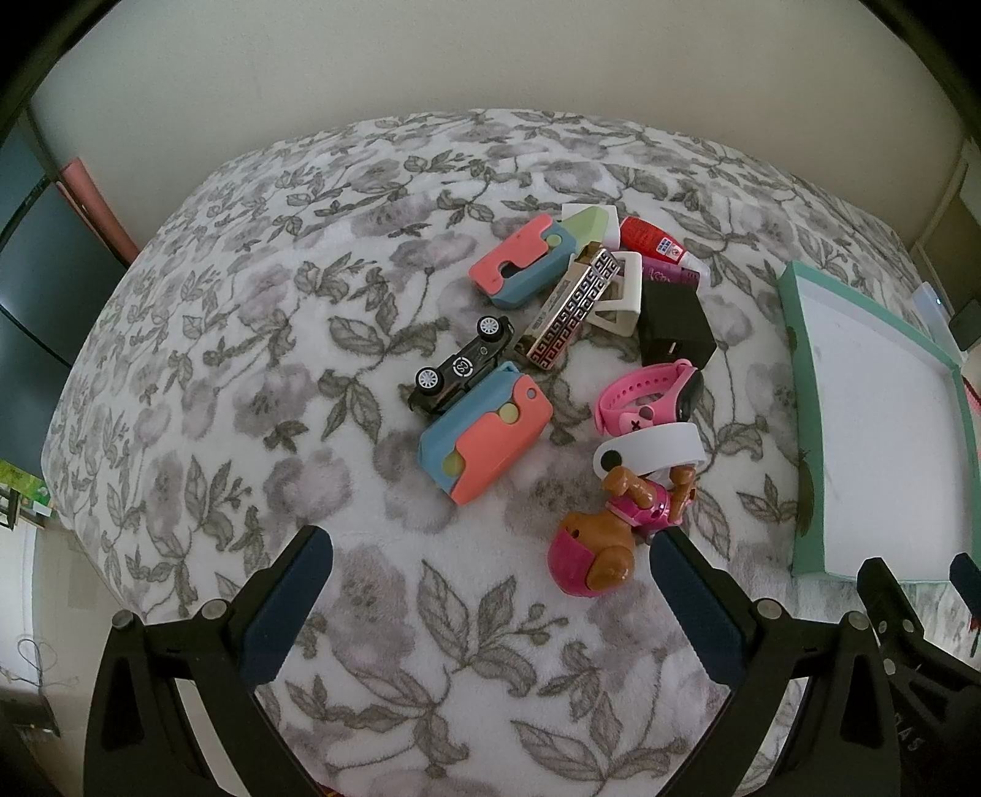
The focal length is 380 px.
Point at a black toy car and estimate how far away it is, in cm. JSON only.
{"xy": [441, 385], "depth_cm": 19.1}
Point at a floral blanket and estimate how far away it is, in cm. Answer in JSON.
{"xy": [233, 408], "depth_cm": 23.8}
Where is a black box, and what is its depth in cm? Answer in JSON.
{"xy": [672, 327], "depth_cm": 19.2}
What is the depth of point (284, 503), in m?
0.20
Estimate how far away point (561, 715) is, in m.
0.14
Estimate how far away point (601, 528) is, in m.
0.15
